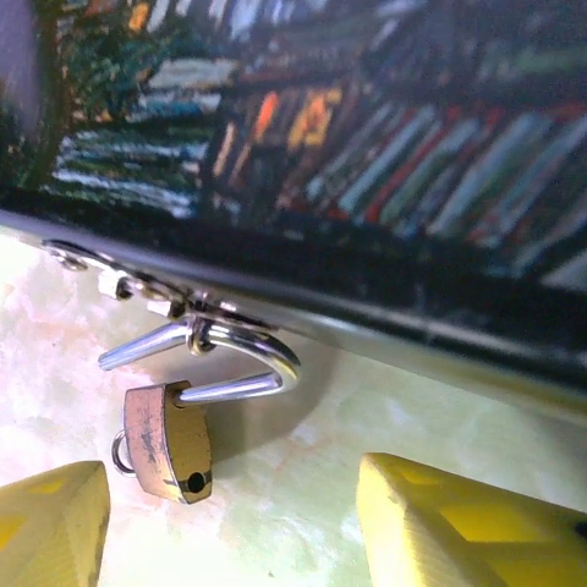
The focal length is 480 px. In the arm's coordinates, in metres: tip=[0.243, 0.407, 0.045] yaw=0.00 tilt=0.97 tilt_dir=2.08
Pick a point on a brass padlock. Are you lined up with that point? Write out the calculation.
Brass padlock: pixel (166, 443)
Where the gripper would land if it went straight down: (306, 479)
Error right in the image ≈ -0.026 m
Error up in the image ≈ 0.009 m
Image right, in the arm's axes = (cos(yaw), sin(yaw)) = (cos(0.00), sin(0.00)) = (1.000, 0.000)
Image up, in the arm's axes = (-sin(yaw), cos(yaw)) = (0.000, 1.000)
Move = error right · image right + error up · image up = -0.026 · (1.000, 0.000) + 0.009 · (0.000, 1.000) = (-0.026, 0.009) m
Goal = tip + move = (0.243, 0.407) + (-0.026, 0.009) = (0.217, 0.416) m
Distance to move = √((-0.026)² + 0.009²) = 0.028 m
Lined up (within 0.02 m)? 0.028 ≥ 0.02, so no
